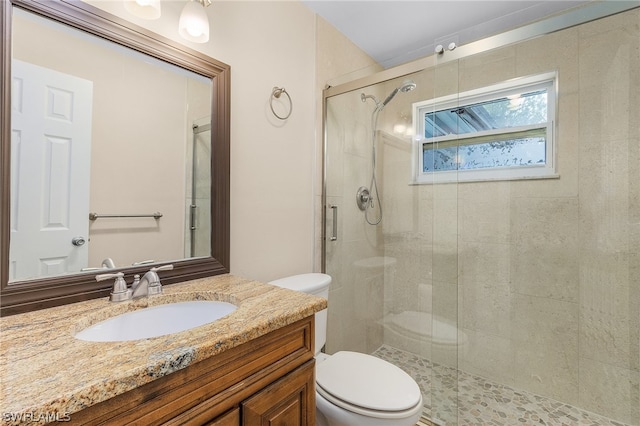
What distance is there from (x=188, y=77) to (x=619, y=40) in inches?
85.9

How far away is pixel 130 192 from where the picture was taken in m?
1.07

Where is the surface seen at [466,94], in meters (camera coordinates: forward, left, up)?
(1.85, -0.96, 0.78)

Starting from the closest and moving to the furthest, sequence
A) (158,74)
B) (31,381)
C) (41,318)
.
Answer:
(31,381), (41,318), (158,74)

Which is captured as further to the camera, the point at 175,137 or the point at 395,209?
the point at 395,209

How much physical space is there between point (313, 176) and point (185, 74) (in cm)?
95

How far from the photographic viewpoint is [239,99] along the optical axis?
1445 mm

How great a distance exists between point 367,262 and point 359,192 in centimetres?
54

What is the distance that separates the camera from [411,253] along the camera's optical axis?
2061 millimetres

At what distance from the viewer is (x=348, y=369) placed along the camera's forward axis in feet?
4.34

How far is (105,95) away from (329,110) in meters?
1.34

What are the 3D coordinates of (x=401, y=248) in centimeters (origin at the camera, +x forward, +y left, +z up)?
(212, -61, -27)

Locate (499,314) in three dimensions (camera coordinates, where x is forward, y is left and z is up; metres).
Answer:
(1.91, -1.21, -0.69)

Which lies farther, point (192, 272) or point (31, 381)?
point (192, 272)

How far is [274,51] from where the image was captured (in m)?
1.63

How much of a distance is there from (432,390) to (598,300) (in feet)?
3.53

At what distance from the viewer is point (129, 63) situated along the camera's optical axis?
106cm

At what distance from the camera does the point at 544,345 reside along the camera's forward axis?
1.77 meters

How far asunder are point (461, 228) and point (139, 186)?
189cm

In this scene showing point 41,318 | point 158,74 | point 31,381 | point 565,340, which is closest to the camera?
point 31,381

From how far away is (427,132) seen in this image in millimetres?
1915

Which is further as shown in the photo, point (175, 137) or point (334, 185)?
point (334, 185)

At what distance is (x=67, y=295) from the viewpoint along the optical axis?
89 cm
